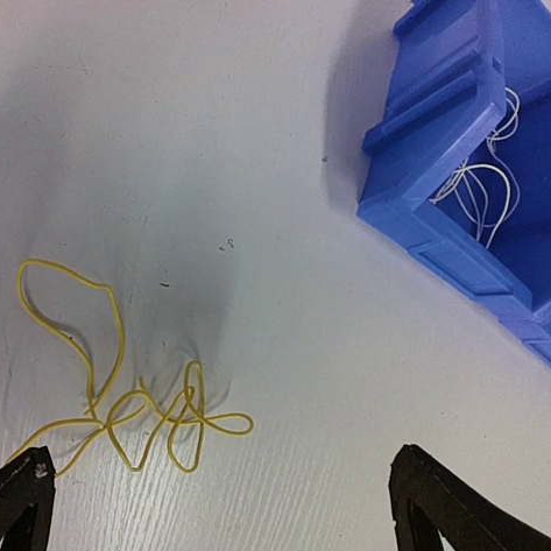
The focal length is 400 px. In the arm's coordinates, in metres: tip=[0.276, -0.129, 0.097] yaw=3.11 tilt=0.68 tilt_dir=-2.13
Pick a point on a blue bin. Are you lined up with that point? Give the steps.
Blue bin: at (465, 49)
Where the gripper would land if lowered vertically: (148, 406)
Error right in the image ≈ 0.135 m
Error up in the image ≈ 0.177 m
Image right, in the arm's axes = (cos(yaw), sin(yaw)) = (cos(3.11), sin(3.11)) = (-1.000, 0.032)
Image up, in the arm's axes = (-sin(yaw), cos(yaw)) = (-0.032, -1.000)
Move = error right · image right + error up · image up = 0.135 · (-1.000, 0.032) + 0.177 · (-0.032, -1.000) = (-0.141, -0.173) m
Target = tip + move = (0.276, -0.129) + (-0.141, -0.173) = (0.135, -0.302) m
Distance to move = √((-0.141)² + (-0.173)²) = 0.223 m
Lined up (within 0.02 m)? 0.223 ≥ 0.02, so no
